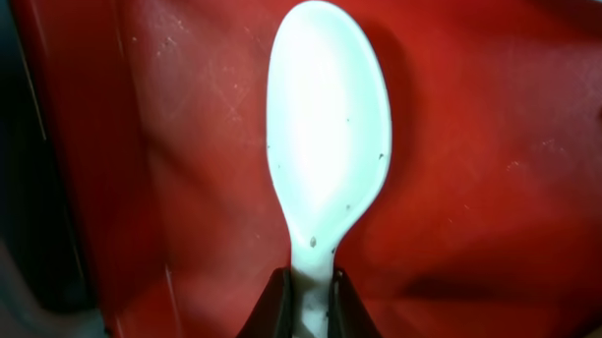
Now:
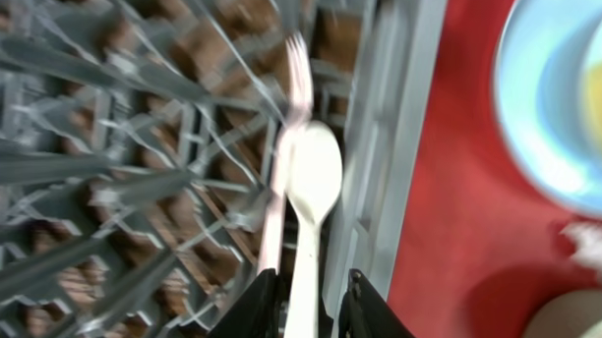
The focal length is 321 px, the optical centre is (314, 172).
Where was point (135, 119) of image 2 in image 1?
out of view
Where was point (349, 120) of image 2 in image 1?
out of view
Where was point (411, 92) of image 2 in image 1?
out of view
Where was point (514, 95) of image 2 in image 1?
out of view
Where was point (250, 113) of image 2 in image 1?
out of view
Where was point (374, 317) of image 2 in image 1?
on the gripper
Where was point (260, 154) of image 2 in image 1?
out of view
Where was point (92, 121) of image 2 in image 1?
out of view
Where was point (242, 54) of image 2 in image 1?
out of view
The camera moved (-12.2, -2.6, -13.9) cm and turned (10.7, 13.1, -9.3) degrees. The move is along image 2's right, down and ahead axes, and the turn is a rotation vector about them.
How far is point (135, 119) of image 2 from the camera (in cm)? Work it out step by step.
Match in image 1: out of view, so can't triangulate
Depth by eye ≈ 19.2 cm
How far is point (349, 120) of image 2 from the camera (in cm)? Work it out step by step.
Match in image 1: out of view, so can't triangulate
Depth by eye ≈ 19.8 cm
